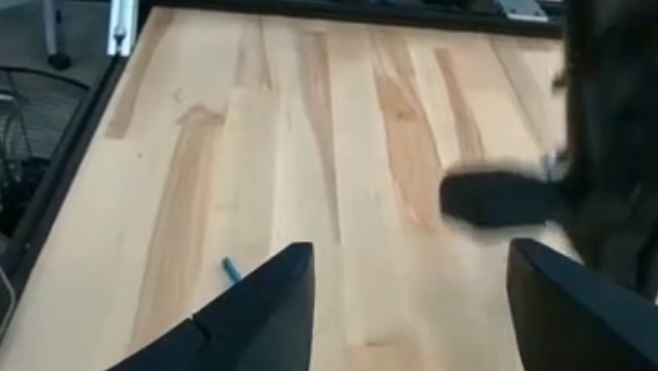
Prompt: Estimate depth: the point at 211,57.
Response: In this image, the depth of the point at 211,57 is roughly 574mm.

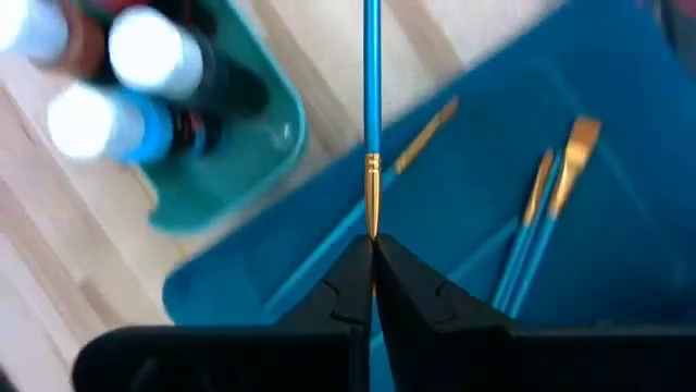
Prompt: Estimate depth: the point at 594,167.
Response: In this image, the depth of the point at 594,167 is roughly 209mm.

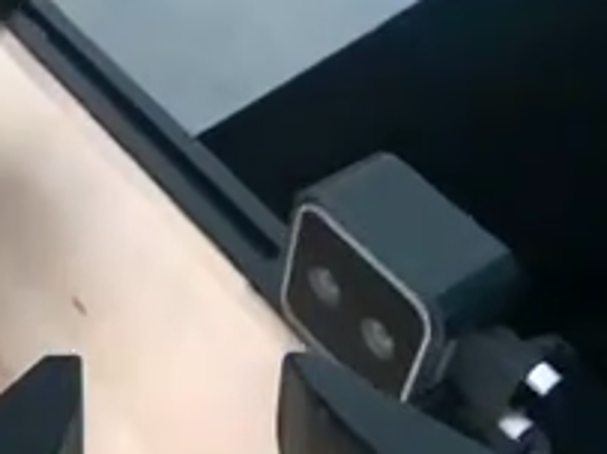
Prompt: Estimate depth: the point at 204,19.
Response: In this image, the depth of the point at 204,19 is roughly 1552mm.

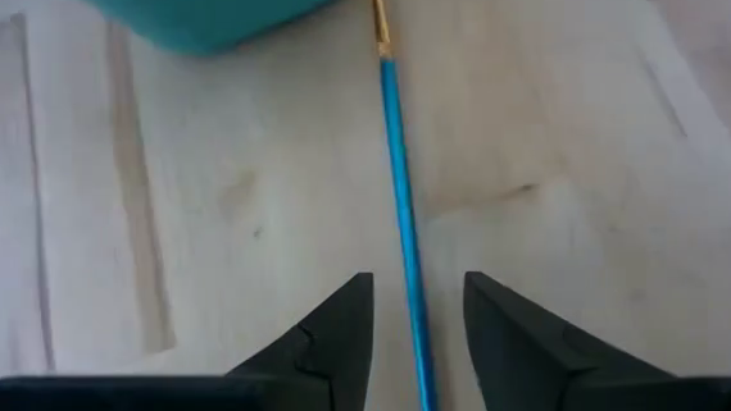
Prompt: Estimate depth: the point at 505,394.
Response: In this image, the depth of the point at 505,394 is roughly 78mm.

